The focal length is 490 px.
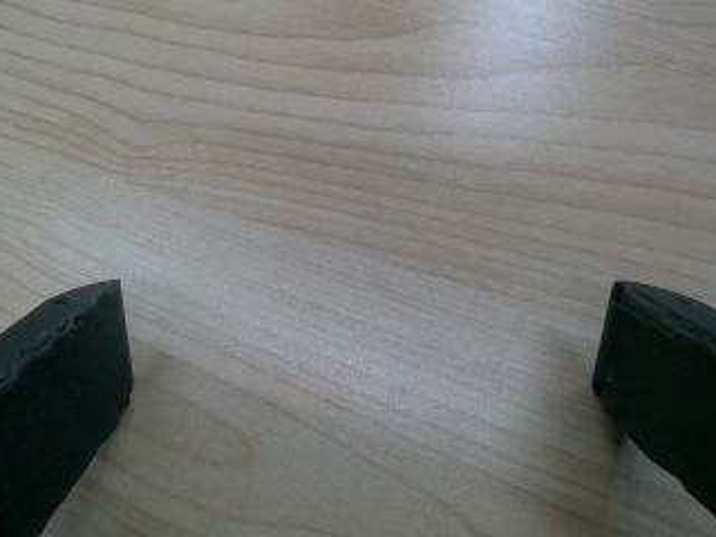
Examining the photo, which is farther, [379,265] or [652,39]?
[652,39]

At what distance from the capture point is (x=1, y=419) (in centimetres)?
4.9

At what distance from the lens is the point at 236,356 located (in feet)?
0.32

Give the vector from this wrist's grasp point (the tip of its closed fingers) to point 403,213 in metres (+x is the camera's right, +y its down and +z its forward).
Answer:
(0.010, -0.019, 0.003)

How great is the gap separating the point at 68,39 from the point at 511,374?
0.494ft

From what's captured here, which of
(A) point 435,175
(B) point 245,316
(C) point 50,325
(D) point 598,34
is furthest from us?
(D) point 598,34

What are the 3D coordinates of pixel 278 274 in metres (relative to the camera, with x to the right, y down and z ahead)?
(-0.018, 0.001, 0.106)

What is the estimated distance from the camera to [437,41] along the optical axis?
14.4 centimetres

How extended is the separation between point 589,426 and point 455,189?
0.192ft

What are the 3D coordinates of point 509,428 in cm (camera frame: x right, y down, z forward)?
(2.9, 3.0, 9.5)

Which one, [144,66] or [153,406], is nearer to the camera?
[153,406]

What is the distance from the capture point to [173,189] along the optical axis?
0.375 ft

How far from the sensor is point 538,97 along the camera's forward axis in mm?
135

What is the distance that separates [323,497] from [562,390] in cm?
5.1

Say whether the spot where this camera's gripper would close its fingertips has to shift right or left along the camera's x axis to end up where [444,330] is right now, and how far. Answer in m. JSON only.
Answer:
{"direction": "right", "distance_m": 0.018}

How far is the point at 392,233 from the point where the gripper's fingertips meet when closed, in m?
0.02

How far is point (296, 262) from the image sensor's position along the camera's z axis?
10.8 centimetres

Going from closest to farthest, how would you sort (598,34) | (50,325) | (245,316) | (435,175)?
(50,325) < (245,316) < (435,175) < (598,34)

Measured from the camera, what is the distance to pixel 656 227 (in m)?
0.12

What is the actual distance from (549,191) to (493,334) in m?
0.04

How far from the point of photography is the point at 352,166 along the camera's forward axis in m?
0.12

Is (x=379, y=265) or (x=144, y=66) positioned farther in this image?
(x=144, y=66)

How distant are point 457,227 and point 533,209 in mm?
19

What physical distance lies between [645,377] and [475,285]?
0.121 ft

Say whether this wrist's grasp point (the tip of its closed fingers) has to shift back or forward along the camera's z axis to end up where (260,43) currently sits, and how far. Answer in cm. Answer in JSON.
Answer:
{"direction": "forward", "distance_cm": 2.7}

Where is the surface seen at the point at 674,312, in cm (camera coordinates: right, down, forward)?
(4.8, 0.7, 7.7)

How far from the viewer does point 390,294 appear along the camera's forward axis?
10.6 centimetres
